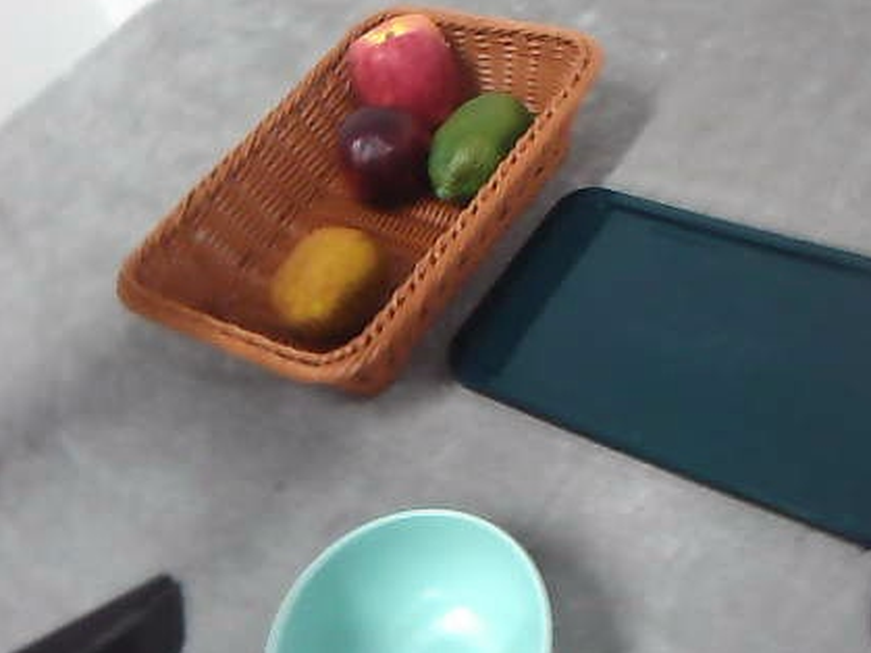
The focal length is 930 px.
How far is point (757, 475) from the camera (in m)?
0.448
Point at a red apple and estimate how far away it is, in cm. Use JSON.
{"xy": [404, 63], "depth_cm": 59.0}
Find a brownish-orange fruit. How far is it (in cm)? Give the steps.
Location: (331, 279)
Edges: (298, 331), (355, 229)
Size in the image = sqrt((355 - 298)**2 + (331 - 229)**2) = 117 px
Actual size ~ 6.4 cm
Depth = focal length * actual size / size in the image = 930 * 6.4 / 117 = 50.9 cm
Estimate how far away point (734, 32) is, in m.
0.661
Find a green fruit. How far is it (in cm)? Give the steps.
Location: (477, 142)
Edges: (433, 188), (512, 98)
Size in the image = sqrt((512 - 433)**2 + (188 - 98)**2) = 120 px
Actual size ~ 7.4 cm
Depth = focal length * actual size / size in the image = 930 * 7.4 / 120 = 57.4 cm
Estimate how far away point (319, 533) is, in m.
0.487
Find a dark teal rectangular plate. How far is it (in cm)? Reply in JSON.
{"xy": [738, 356], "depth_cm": 49.2}
